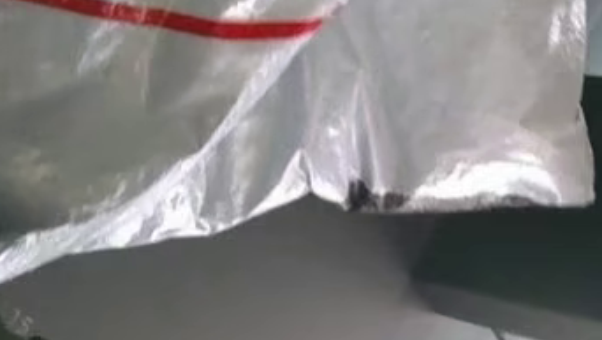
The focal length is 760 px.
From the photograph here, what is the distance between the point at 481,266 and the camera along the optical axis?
10.21 inches

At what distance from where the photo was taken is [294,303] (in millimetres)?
247

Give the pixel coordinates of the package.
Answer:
(266, 48)

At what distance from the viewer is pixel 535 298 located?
23.7 cm

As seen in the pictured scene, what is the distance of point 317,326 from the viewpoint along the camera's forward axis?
25.7 cm

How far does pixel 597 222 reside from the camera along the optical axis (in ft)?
0.767

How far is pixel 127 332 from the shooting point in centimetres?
20.8
